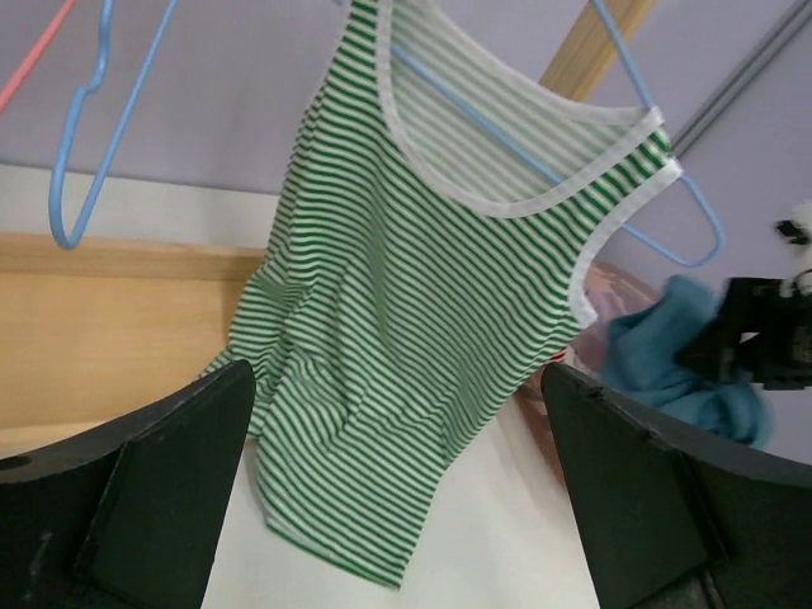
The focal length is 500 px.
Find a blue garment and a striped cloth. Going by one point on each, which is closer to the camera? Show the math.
Blue garment: pixel (643, 341), depth: about 55.4 cm
Striped cloth: pixel (415, 286), depth: about 49.1 cm
Compare the depths: 49.1 < 55.4
Closer: striped cloth
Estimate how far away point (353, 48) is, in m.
0.407
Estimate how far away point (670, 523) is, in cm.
8.0
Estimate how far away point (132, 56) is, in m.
0.558
